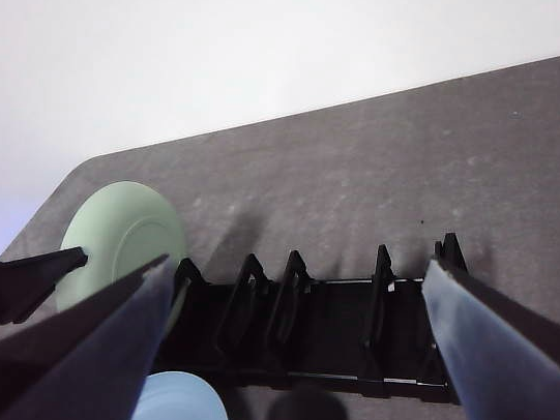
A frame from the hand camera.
<question>How far in the gripper's pointing direction does the green plate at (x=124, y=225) lie beyond the fingertips in centimeters? A rough figure will do. Reply in plain English.</question>
<answer>29cm in the pointing direction.</answer>
<question>How far do I need to slide sideways to line up with the green plate in centimeters? A rough figure will do. Reply in plain English.</question>
<answer>It's 17cm left.</answer>
